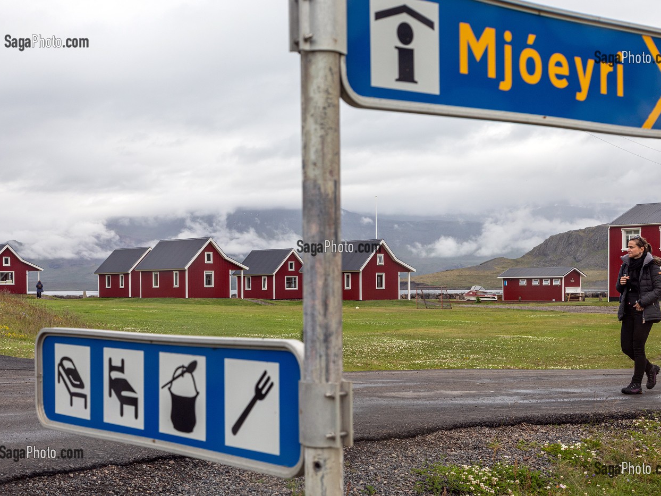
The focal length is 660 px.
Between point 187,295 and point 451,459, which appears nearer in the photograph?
point 451,459

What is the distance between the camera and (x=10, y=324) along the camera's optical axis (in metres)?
22.0

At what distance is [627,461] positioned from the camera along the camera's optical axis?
6135 mm

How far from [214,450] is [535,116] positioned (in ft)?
4.85

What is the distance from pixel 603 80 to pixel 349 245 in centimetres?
216

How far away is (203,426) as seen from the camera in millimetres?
2009

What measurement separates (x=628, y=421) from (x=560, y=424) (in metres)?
0.89

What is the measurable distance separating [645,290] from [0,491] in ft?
26.9

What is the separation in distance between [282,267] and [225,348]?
70679 mm

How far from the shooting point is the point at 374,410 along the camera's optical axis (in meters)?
8.21

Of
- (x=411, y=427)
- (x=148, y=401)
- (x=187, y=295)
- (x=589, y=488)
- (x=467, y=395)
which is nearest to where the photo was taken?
(x=148, y=401)

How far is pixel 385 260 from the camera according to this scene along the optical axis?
225ft

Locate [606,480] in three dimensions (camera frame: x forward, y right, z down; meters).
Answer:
(5.79, 2.44, 2.05)

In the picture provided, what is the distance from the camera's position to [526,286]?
260ft

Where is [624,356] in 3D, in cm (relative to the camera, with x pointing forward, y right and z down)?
(1801, 807, 300)

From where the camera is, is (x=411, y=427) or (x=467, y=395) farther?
(x=467, y=395)

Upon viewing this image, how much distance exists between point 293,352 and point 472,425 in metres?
6.15

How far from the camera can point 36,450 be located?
603cm

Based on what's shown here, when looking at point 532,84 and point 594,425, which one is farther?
point 594,425

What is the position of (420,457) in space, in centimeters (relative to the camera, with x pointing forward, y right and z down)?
(624, 85, 199)

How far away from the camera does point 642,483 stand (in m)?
5.73

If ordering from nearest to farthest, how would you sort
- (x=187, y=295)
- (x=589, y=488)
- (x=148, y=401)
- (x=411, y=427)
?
(x=148, y=401) < (x=589, y=488) < (x=411, y=427) < (x=187, y=295)

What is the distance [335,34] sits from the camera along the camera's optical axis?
1.82 meters
